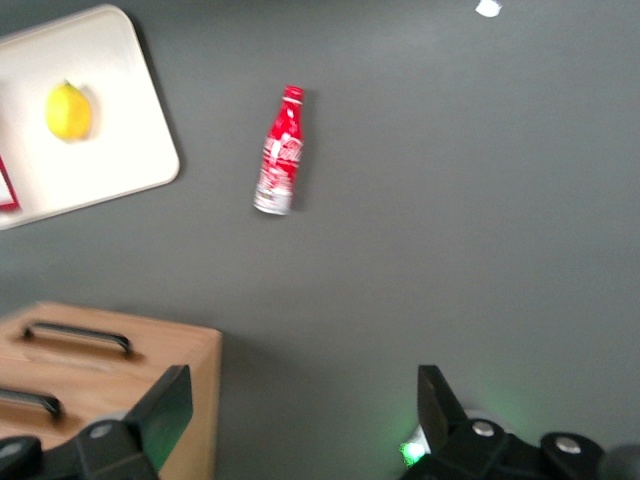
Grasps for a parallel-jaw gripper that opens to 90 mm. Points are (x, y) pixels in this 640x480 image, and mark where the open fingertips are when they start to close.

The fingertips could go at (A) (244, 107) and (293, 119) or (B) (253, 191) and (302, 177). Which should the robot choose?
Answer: B

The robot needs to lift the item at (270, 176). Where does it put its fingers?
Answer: [[260, 146], [307, 157]]

